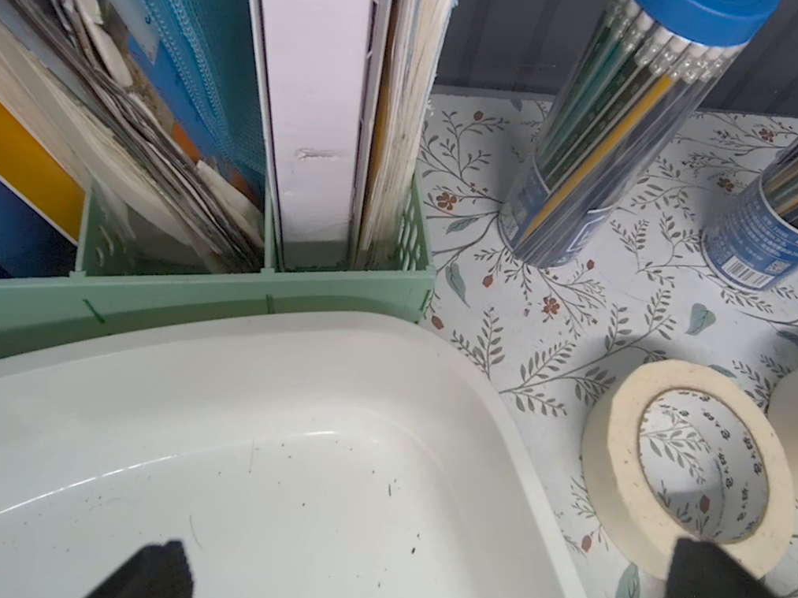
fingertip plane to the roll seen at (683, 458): 188 mm
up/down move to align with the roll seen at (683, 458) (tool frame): 165 mm down
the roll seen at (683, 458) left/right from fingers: 166 mm right
